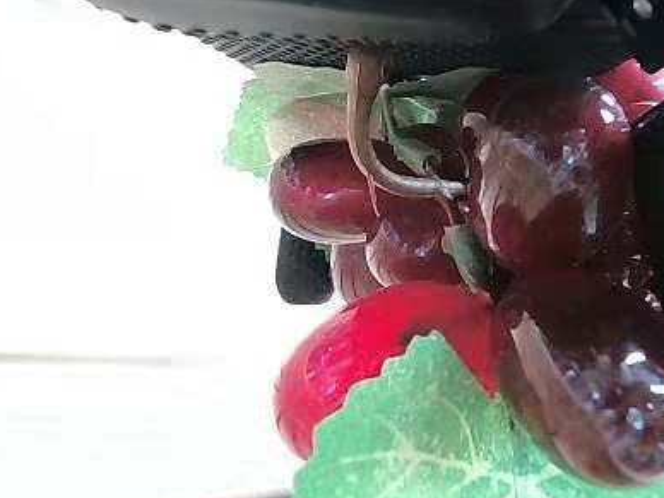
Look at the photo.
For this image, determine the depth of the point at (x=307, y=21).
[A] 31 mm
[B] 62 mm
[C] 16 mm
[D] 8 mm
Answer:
B
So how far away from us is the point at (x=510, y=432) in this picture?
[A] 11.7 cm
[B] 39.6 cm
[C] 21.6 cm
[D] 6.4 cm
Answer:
D
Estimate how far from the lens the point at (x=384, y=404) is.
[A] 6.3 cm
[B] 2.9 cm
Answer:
A
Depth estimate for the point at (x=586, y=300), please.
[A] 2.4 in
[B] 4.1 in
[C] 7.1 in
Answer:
A
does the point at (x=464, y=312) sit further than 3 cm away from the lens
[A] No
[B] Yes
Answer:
B
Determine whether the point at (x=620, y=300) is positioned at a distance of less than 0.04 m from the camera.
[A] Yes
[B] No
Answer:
B
